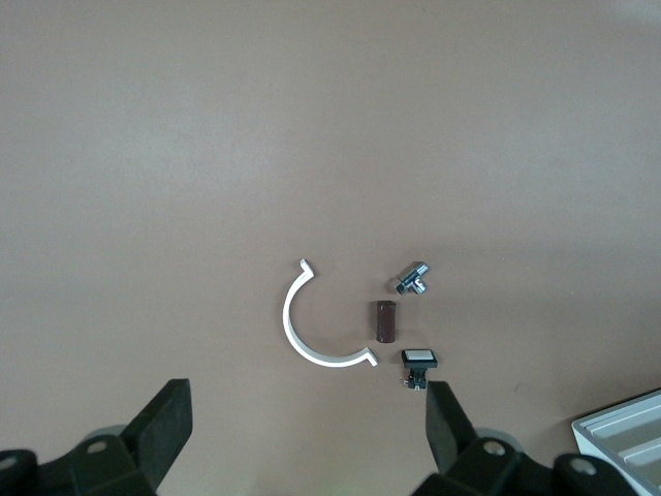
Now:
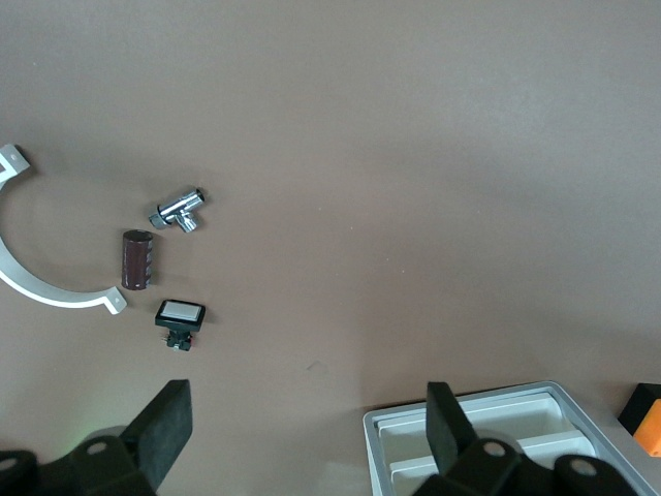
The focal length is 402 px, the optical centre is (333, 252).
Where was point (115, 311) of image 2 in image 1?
[375, 363]
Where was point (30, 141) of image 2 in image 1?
[312, 254]
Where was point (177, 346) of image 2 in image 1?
[417, 385]
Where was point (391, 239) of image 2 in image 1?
[558, 269]
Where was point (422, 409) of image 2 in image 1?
[618, 410]
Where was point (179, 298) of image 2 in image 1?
[412, 347]
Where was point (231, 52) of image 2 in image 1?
[433, 172]
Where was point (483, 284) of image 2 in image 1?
[637, 290]
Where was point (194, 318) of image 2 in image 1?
[432, 358]
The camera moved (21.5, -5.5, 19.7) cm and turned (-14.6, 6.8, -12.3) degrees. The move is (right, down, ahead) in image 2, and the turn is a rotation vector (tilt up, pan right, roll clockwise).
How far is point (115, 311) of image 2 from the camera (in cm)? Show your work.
Same point in image 1: (375, 363)
Lens distortion: small
Corrected for the turn = (375, 363) rotated by (14.6, -6.8, 12.3) degrees = (314, 259)
Shift in x = 314 - 115 = 199 px
Pixels from centre = 314 - 333 = -19 px
Depth = (focal length * move right - pixels from centre * move ahead) / shift = (402 * 21.5 - (-19) * 19.7) / 199 = (8643 - (-374.3)) / 199 = 9017.3 / 199 = 45.3 cm
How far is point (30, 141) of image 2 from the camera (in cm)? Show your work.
Same point in image 1: (312, 254)
Lens distortion: small
Corrected for the turn = (312, 254) rotated by (14.6, -6.8, 12.3) degrees = (274, 139)
Shift in x = 274 - 30 = 244 px
Pixels from centre = 274 - 333 = -59 px
Depth = (focal length * move right - pixels from centre * move ahead) / shift = (402 * 21.5 - (-59) * 19.7) / 244 = (8643 - (-1162.3)) / 244 = 9805.3 / 244 = 40.2 cm
